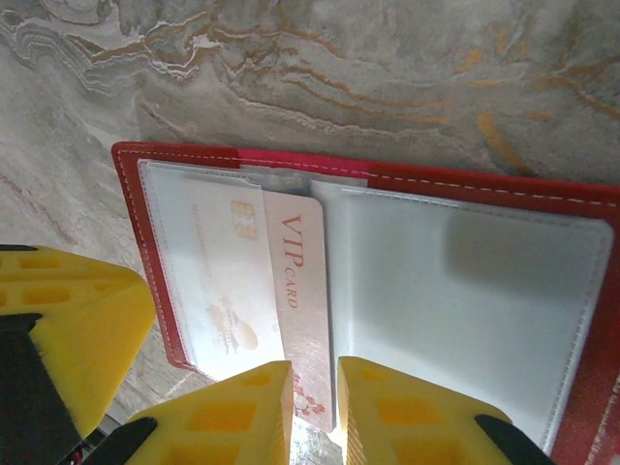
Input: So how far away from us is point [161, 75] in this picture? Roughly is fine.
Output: ~121 millimetres
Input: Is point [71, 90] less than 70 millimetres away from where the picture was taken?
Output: nope
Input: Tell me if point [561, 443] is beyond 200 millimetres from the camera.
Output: nope
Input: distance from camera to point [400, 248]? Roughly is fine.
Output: ~90 millimetres
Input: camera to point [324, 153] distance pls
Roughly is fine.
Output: ~99 millimetres
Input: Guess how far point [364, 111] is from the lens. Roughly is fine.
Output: ~88 millimetres
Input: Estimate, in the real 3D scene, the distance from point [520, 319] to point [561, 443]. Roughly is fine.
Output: ~34 millimetres
